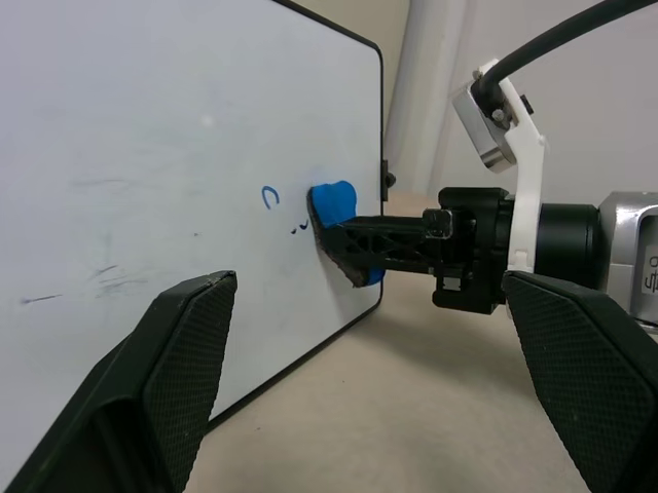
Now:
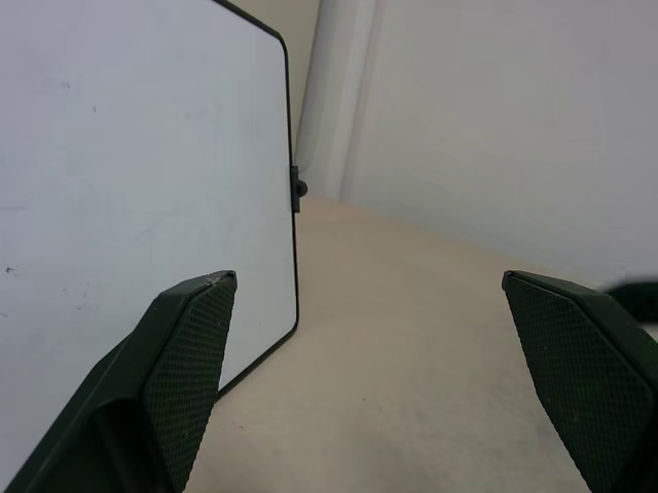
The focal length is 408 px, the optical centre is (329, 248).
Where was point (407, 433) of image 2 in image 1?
[475, 392]
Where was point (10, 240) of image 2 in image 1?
[179, 179]
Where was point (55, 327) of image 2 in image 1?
[201, 253]
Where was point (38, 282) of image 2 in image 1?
[193, 216]
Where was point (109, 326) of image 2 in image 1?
[236, 260]
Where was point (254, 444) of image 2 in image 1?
[338, 381]
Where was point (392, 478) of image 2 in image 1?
[461, 424]
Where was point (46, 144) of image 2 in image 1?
[207, 103]
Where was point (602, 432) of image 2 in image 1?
on the gripper
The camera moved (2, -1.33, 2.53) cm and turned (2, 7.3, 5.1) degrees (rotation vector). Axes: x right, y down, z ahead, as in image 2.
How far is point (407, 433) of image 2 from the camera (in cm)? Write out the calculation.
In image 1: (475, 392)
Lens distortion: small
Without the rotation = (475, 392) rotated by (-2, -7.3, -5.1) degrees = (432, 391)
Shift in y = 391 − 433 = -42 px
Pixels from centre = 391 − 248 = 143 px
Depth = (focal length × move down − pixels from centre × move ahead) / shift = (408 × (-1.33) − 143 × 2.53) / (-42) = (-542.64 − 361.79) / (-42) = -904.43 / (-42) = 21.5 cm
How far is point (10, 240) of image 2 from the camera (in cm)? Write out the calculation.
In image 1: (179, 179)
Lens distortion: small
Without the rotation = (179, 179) rotated by (-2, -7.3, -5.1) degrees = (112, 207)
Shift in x = 112 − 10 = 102 px
Pixels from centre = 112 − 329 = -217 px
Depth = (focal length × move right − pixels from centre × move ahead) / shift = (408 × 2 − (-217) × 2.53) / 102 = (816 − (-549.01)) / 102 = 1365.01 / 102 = 13.4 cm
